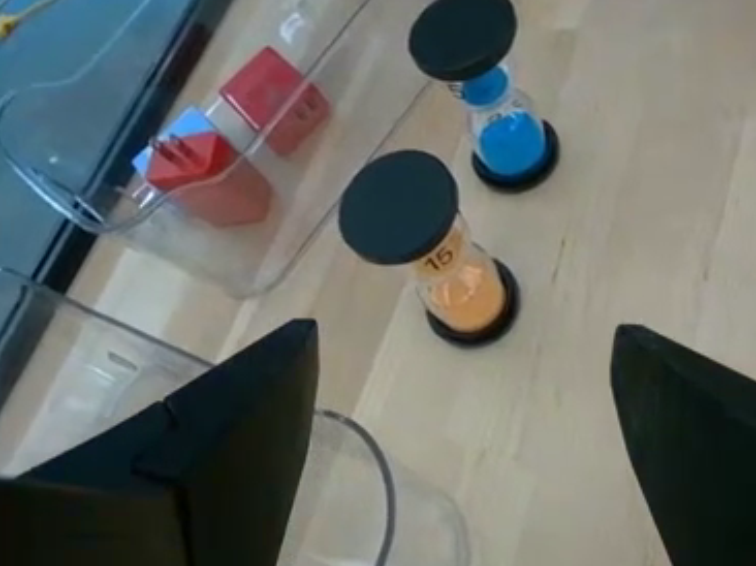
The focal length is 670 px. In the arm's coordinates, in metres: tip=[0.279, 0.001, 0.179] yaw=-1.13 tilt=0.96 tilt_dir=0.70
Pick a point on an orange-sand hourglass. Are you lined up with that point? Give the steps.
Orange-sand hourglass: at (443, 253)
Where the gripper would land if it went straight down: (596, 527)
Error right in the image ≈ -0.035 m
Error up in the image ≈ 0.086 m
Image right, in the arm's axes = (cos(yaw), sin(yaw)) = (cos(-1.13), sin(-1.13)) = (0.427, -0.904)
Image up, in the arm's axes = (-sin(yaw), cos(yaw)) = (0.904, 0.427)
Move = error right × image right + error up × image up = -0.035 × (0.427, -0.904) + 0.086 × (0.904, 0.427) = (0.063, 0.068) m
Target = tip + move = (0.279, 0.001) + (0.063, 0.068) = (0.342, 0.069) m
Distance to move = √(0.063² + 0.068²) = 0.093 m
Lined up (within 0.02 m)? 0.093 ≥ 0.02, so no
